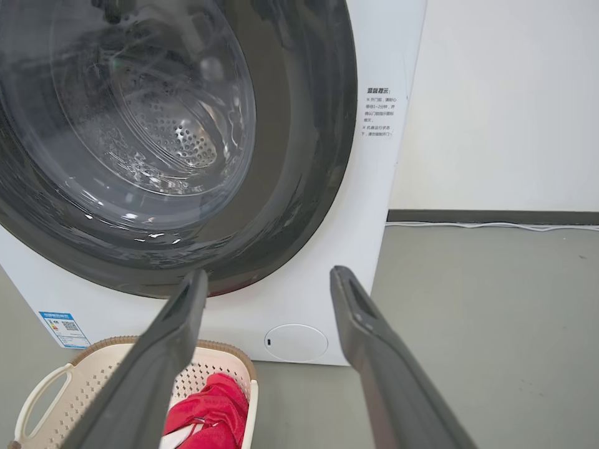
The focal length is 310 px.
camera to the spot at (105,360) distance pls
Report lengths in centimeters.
44.4 cm
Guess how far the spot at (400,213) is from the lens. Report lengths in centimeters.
90.9 cm
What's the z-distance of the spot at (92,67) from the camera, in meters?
0.311 m
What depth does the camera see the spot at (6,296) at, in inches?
28.0 in
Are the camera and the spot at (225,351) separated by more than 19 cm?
Yes
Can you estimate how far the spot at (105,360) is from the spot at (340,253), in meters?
0.402 m
